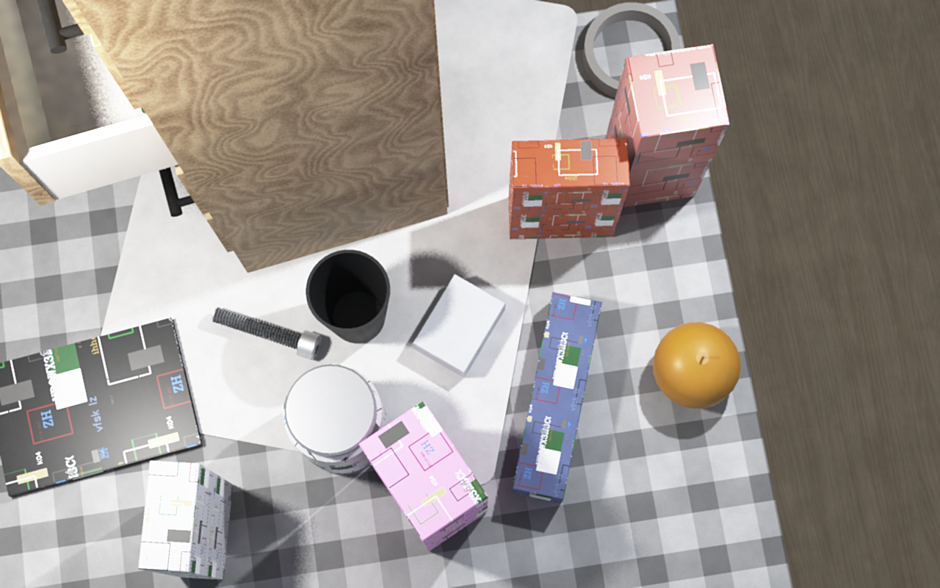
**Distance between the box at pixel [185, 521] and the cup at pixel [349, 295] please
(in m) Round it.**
0.3

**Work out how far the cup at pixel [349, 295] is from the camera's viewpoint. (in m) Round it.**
1.4

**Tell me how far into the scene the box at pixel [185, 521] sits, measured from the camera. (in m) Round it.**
1.2

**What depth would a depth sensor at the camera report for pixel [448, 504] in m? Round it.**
1.2

